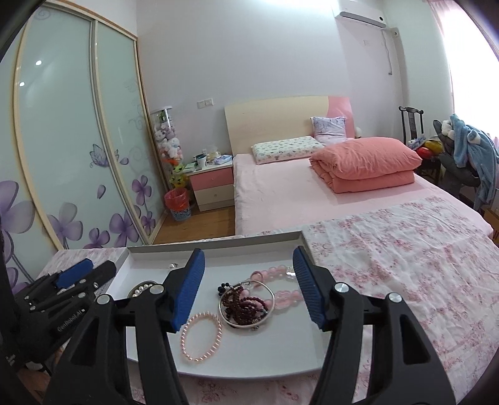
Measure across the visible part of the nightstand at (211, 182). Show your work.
Real span ≈ 46.8 cm
Endpoints: (208, 165), (217, 208)
Apparent span = √((217 − 208)² + (208 − 165)²) = 44 px
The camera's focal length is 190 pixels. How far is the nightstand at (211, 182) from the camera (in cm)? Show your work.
Depth = focal length × real span ÷ apparent span = 190 × 46.8 ÷ 44 = 202.1 cm
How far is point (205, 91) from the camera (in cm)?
182.7
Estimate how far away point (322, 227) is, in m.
0.342
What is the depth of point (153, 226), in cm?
176.5
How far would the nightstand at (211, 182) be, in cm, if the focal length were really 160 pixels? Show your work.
Depth = focal length × real span ÷ apparent span = 160 × 46.8 ÷ 44 = 170.2 cm
